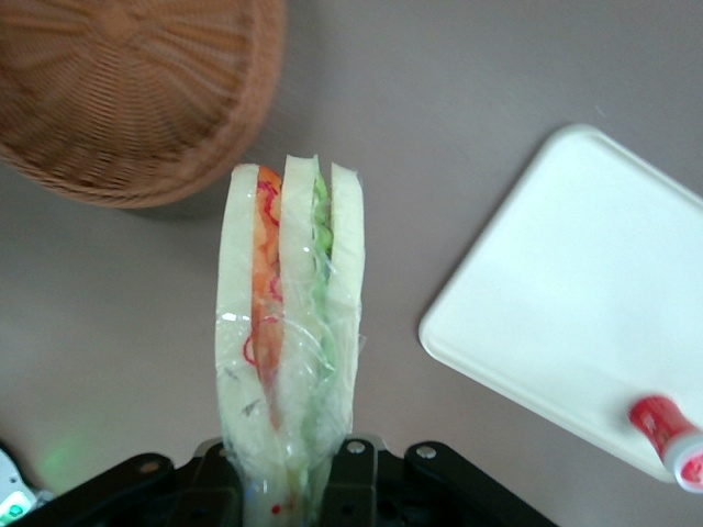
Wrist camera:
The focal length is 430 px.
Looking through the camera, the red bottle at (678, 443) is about 431 millimetres away.
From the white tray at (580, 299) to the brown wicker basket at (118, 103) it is 483 millimetres.
